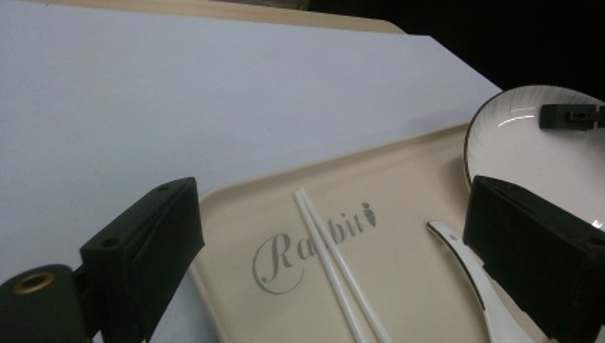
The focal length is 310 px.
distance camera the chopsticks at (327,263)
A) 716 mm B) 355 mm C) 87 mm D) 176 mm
D)
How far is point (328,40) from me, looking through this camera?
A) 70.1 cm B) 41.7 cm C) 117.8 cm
B)
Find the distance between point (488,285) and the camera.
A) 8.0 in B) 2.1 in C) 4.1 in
A)
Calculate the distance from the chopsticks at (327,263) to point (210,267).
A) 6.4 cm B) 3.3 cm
A)
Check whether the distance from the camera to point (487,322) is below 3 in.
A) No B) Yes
A)
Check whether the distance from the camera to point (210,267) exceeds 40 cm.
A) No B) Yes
A)
